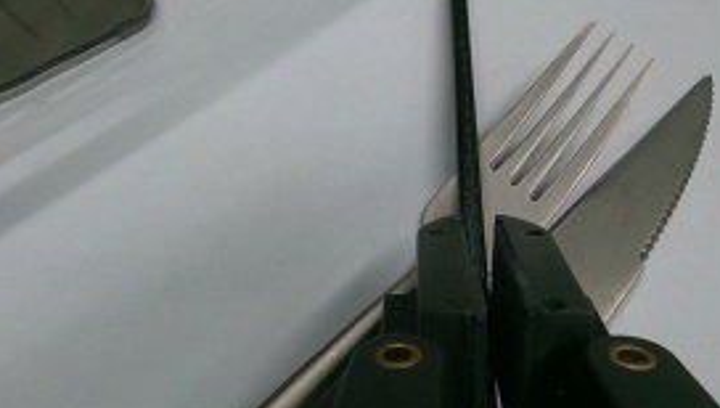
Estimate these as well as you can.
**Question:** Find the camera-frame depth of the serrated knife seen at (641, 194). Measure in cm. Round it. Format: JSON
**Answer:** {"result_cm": 13}

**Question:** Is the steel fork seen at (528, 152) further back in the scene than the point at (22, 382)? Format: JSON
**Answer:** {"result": true}

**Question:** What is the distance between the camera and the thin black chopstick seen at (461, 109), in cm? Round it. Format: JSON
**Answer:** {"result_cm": 14}

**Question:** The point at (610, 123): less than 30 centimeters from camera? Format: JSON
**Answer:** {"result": true}

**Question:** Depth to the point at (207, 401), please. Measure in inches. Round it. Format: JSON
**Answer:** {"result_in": 4}

